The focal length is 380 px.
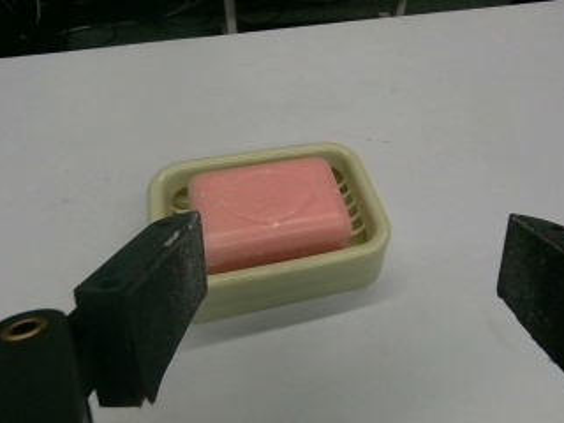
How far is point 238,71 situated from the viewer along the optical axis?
338 mm

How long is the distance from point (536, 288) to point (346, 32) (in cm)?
36.6

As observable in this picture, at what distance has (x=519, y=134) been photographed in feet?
0.964

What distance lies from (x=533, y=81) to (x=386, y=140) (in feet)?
0.591

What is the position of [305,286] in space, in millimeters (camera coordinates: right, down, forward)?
(13, 38, 195)

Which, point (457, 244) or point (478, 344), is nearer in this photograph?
point (478, 344)

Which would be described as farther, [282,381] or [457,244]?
[457,244]

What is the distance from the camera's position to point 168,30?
1.433 metres

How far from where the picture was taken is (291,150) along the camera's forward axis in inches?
9.08

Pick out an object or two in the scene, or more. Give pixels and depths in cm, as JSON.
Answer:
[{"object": "pale cream plastic soap dish", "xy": [362, 263], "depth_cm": 19.3}]

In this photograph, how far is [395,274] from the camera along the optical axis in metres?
0.217

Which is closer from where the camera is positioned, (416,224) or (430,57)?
(416,224)

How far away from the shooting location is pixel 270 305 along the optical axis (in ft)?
0.660

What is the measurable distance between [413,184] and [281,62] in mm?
172

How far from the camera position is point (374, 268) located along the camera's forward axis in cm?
20.2

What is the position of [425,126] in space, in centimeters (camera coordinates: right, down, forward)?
(11.6, -6.9, 29.9)

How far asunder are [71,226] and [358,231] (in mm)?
169

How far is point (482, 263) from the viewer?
0.221 meters
